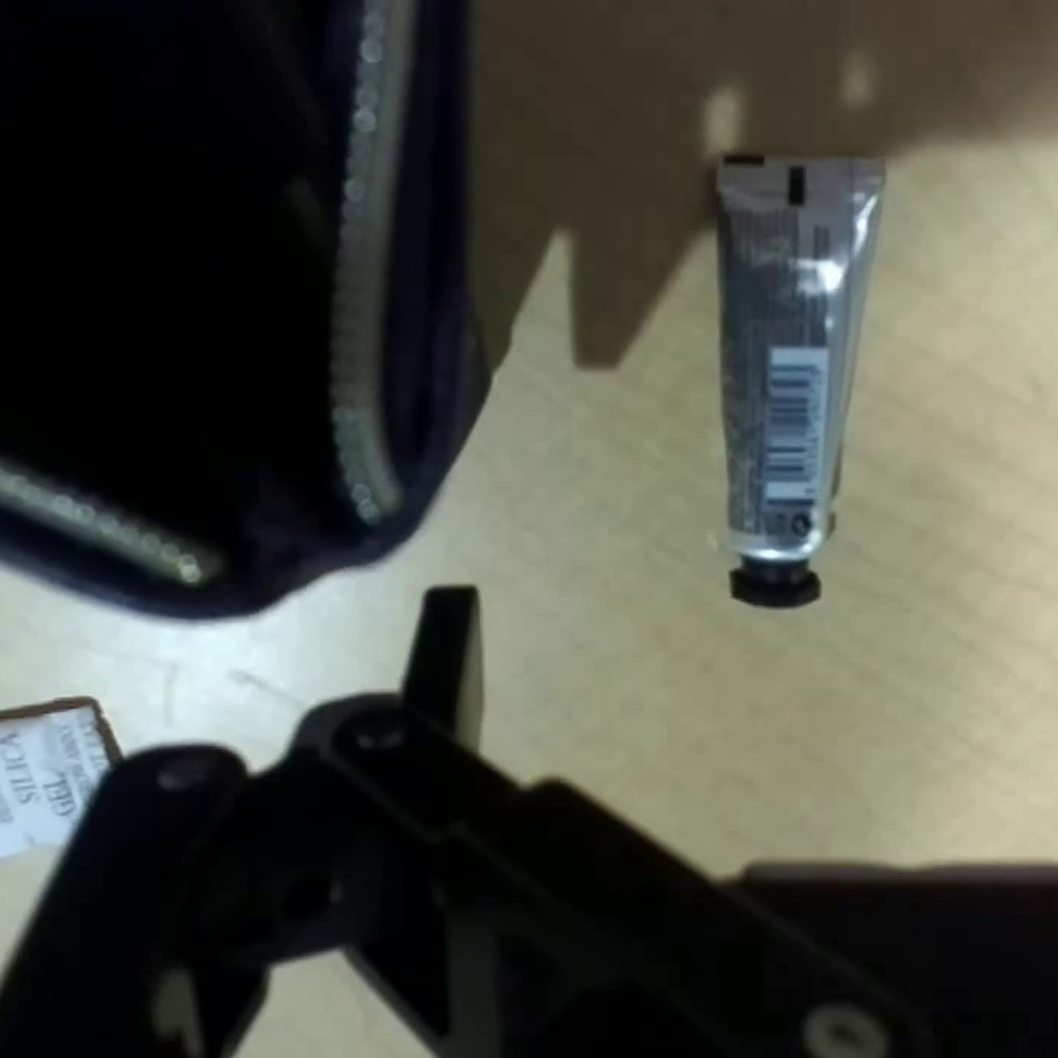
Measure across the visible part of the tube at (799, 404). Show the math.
Actual size: about 8.1 cm
Opposite edges: (799, 158), (799, 602)
Size in the image = 602 - 158 = 444 px
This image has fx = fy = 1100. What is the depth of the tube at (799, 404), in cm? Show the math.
Distance from the camera = focal length * actual size / size in the image = 1100 * 8.1 / 444 = 20.1 cm
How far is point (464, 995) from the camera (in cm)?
9.8
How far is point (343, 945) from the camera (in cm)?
11.7
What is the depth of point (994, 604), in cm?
22.9
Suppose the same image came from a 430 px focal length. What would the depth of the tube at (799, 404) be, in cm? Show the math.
Distance from the camera = focal length * actual size / size in the image = 430 * 8.1 / 444 = 7.8 cm
